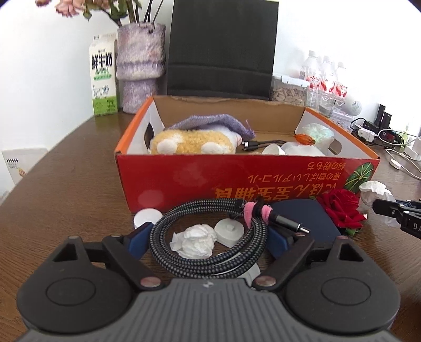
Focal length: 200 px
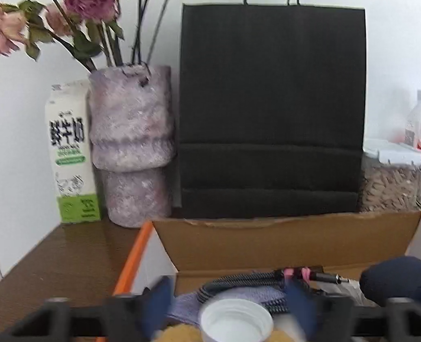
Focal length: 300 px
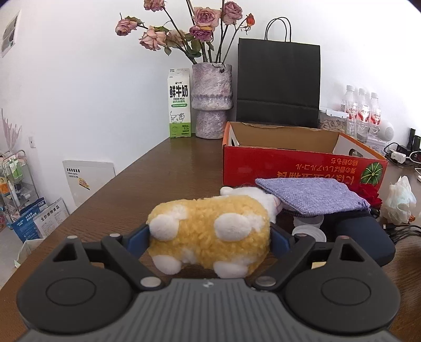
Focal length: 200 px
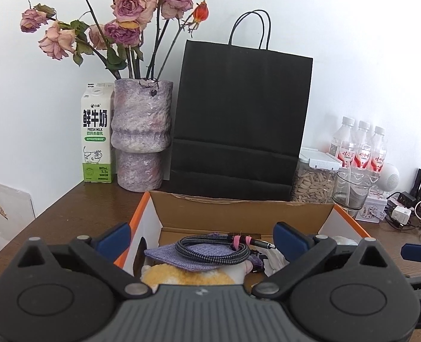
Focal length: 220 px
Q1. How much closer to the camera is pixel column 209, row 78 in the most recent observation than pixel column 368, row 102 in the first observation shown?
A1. 5.9 inches

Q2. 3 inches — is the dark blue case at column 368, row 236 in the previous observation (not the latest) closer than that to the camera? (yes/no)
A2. no

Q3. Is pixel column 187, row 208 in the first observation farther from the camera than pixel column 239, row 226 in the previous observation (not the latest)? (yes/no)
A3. yes

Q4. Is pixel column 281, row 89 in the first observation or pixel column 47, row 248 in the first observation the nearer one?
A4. pixel column 47, row 248 in the first observation

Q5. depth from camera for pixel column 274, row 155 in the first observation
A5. 6.6 inches

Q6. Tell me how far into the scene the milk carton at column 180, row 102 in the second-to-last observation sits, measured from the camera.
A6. 23.5 inches

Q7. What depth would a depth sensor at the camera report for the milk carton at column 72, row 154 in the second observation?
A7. 17.6 inches

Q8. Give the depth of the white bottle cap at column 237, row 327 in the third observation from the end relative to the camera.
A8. 5.8 inches

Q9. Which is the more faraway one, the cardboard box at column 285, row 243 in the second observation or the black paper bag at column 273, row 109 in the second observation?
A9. the black paper bag

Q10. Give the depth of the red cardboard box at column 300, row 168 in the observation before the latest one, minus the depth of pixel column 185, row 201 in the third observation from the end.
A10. -5.5 inches

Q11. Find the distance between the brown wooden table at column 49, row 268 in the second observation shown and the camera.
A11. 13.4 inches

